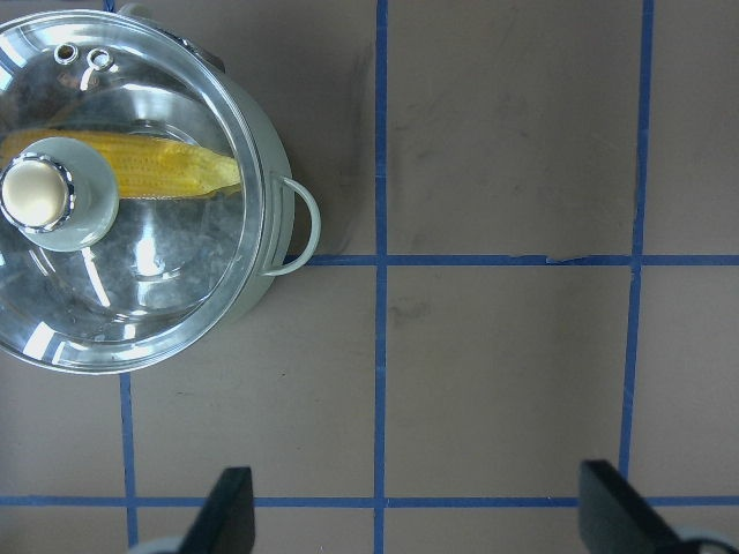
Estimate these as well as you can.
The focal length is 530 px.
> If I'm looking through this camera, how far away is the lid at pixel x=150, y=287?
16 in.
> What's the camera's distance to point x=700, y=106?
19 in.
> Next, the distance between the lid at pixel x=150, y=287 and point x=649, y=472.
19 in.
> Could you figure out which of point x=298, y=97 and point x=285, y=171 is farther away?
Point x=298, y=97.
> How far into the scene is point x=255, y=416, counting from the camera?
20 in.
